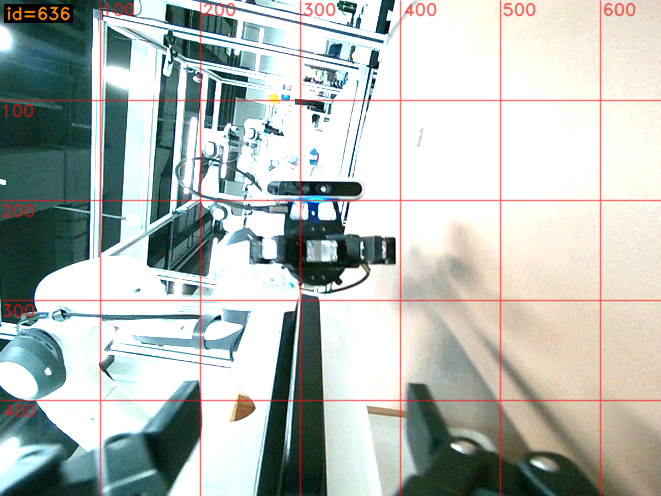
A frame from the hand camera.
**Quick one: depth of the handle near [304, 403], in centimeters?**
Roughly 19.4 centimetres.

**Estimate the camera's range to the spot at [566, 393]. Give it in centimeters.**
Roughly 22.8 centimetres.

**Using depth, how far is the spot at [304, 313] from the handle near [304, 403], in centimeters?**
Roughly 8.5 centimetres.

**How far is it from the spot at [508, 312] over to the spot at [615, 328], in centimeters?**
Roughly 10.2 centimetres.

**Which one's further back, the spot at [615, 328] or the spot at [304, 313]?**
The spot at [304, 313].

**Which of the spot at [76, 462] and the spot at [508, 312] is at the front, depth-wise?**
The spot at [76, 462].

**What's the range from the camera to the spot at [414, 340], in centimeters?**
Roughly 50.7 centimetres.

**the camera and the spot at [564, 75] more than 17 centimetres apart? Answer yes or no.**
Yes.

